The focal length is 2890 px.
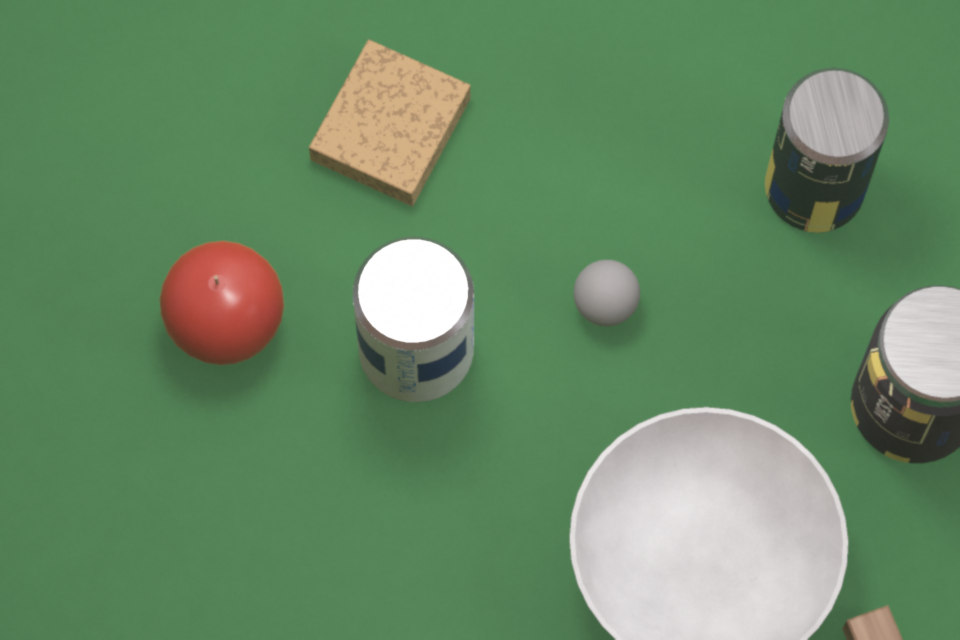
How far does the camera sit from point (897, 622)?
180.2 cm

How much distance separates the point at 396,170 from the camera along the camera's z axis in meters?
1.879

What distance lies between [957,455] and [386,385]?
1.202 ft

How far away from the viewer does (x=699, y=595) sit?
5.917ft

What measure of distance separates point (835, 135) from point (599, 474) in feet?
0.838

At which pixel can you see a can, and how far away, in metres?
[826, 149], 1.778 metres

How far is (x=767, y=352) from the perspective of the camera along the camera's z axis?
186.2 cm

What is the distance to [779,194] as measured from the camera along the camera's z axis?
1.861m

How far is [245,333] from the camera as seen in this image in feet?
5.920

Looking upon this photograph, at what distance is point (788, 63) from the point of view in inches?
76.03

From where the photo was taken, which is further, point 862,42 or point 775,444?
point 862,42

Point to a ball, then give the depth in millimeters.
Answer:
[606, 293], 1831 millimeters

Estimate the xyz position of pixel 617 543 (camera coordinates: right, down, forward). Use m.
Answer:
(0.086, 0.140, 1.807)

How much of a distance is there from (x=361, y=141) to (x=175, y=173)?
12.6 centimetres

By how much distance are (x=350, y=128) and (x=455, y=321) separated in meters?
0.199

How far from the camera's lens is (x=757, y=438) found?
1805 millimetres

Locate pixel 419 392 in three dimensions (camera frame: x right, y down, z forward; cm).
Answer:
(-3.8, 4.6, 182.7)

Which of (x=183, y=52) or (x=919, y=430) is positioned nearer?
(x=919, y=430)
